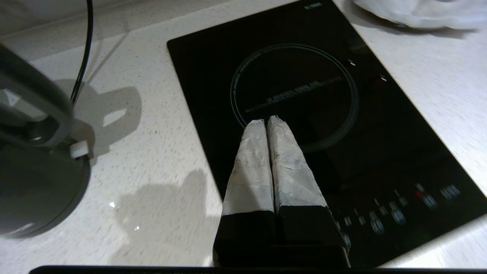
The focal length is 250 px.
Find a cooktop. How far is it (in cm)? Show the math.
Position in the image: (380, 125)
Opposite edges: (219, 25), (399, 255)
Apparent span = √((399 - 219)² + (255 - 25)²) = 292 px
True span ≈ 44.2 cm
Depth = focal length × true span / apparent span = 250 × 44.2 / 292 = 37.8 cm
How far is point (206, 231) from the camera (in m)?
0.316
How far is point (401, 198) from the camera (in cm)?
31.9
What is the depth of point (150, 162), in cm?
35.6
